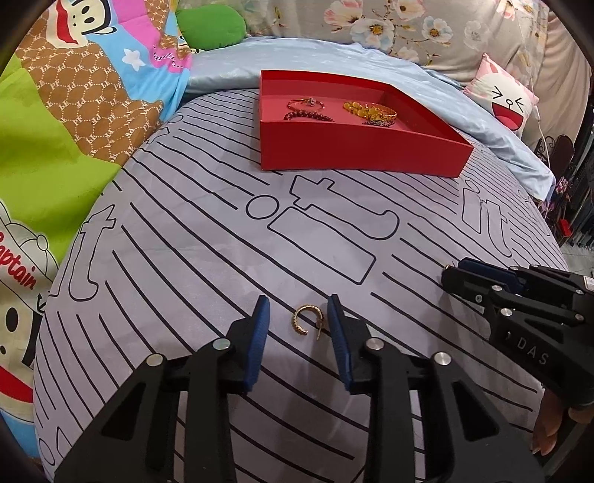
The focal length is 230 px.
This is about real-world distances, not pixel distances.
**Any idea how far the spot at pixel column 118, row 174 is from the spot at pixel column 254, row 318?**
about 0.233 m

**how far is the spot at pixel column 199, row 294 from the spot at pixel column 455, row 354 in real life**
about 0.172 m

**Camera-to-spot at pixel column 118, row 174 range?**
about 0.191 m

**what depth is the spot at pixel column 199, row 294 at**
about 0.127 m

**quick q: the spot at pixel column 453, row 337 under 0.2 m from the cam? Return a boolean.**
true

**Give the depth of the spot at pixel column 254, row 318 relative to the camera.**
about 0.095 m

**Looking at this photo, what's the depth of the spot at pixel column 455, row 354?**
about 0.112 m

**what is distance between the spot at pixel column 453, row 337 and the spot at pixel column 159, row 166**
about 0.299 m

